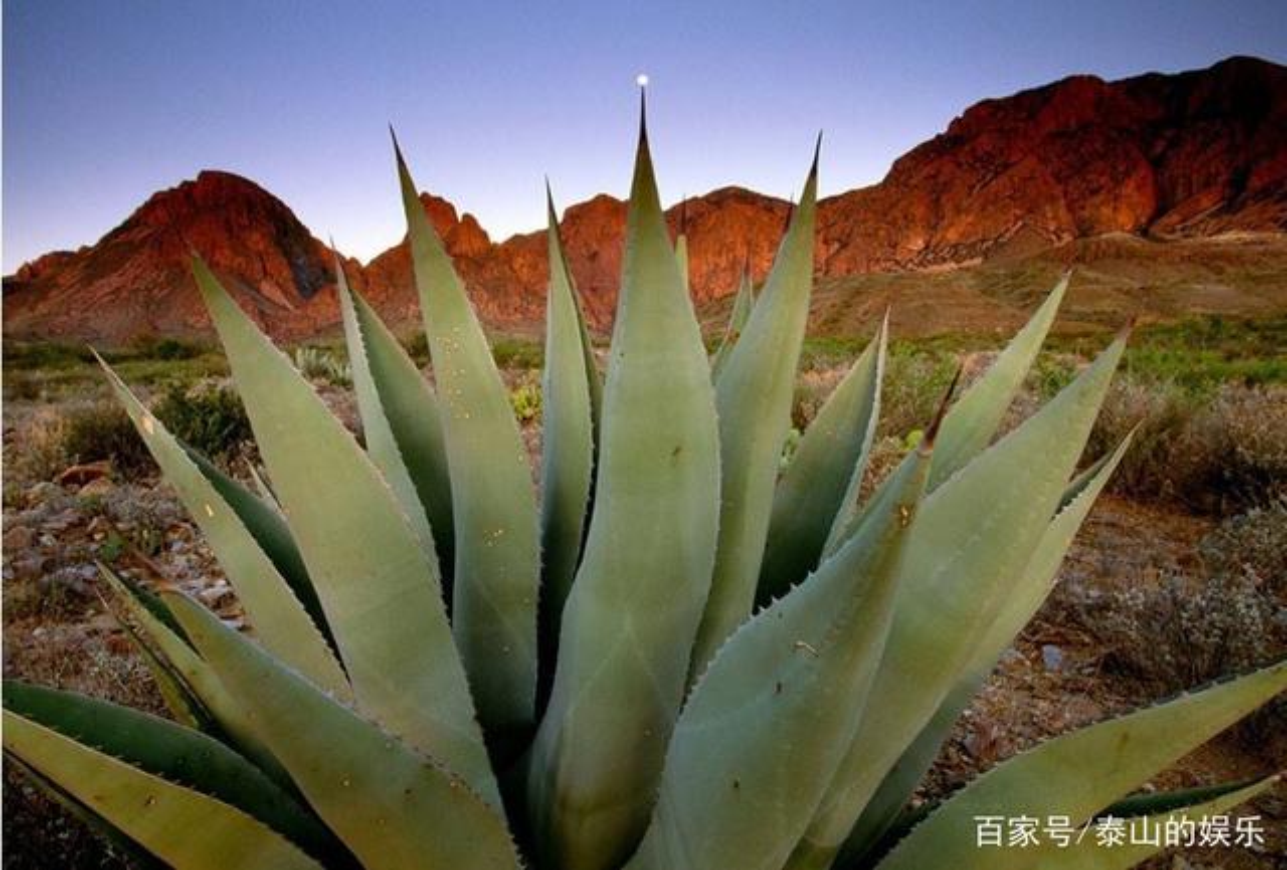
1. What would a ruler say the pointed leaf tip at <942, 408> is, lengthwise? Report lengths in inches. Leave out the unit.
1.8
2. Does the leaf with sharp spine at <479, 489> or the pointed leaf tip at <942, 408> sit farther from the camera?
leaf with sharp spine
